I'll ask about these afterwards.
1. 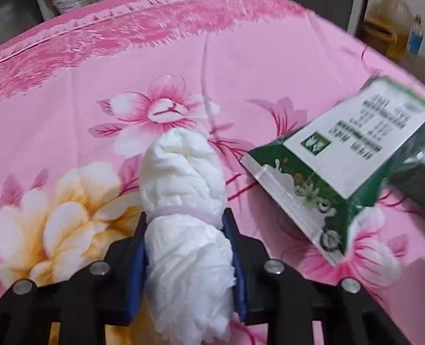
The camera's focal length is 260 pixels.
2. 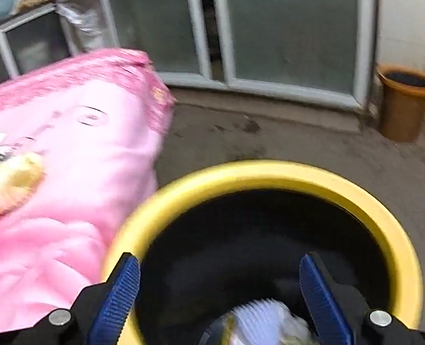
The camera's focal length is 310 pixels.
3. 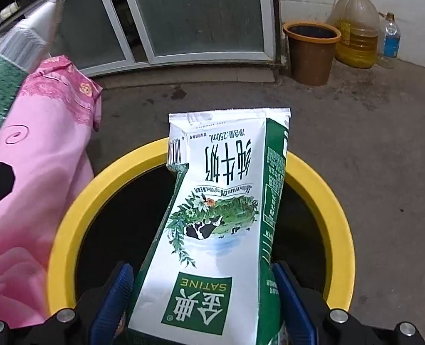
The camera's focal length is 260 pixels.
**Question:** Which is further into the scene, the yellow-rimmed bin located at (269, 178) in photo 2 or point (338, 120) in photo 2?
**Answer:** Point (338, 120) in photo 2, by depth.

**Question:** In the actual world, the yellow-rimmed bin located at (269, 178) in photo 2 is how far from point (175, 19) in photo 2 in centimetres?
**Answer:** Around 121.9 cm, point to point.

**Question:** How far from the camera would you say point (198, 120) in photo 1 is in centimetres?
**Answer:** 19.2 cm from the camera.

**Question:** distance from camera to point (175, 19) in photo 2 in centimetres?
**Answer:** Close to 128.6 cm.

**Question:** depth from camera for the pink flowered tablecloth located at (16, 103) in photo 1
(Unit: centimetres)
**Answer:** Approximately 20.8 cm.

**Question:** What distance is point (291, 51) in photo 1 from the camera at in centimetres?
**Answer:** The camera is 25.9 cm from point (291, 51) in photo 1.

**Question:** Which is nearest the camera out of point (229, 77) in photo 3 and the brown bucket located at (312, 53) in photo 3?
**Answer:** The brown bucket located at (312, 53) in photo 3 is nearer.

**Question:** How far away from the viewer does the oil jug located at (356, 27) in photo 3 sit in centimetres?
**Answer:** About 104.1 cm.

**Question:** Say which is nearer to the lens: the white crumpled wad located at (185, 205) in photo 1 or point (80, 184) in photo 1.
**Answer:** The white crumpled wad located at (185, 205) in photo 1, it seems.

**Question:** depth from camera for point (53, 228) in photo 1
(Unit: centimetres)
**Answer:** 13.6 cm.

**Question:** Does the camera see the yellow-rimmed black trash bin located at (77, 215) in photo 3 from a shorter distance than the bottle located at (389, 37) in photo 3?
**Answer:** yes

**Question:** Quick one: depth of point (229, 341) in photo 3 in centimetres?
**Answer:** Approximately 7.9 cm.

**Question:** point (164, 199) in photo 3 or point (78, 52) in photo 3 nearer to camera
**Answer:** Point (164, 199) in photo 3 is closer.

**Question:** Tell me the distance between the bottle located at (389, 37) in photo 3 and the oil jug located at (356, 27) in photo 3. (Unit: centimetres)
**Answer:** Approximately 24.4 cm.

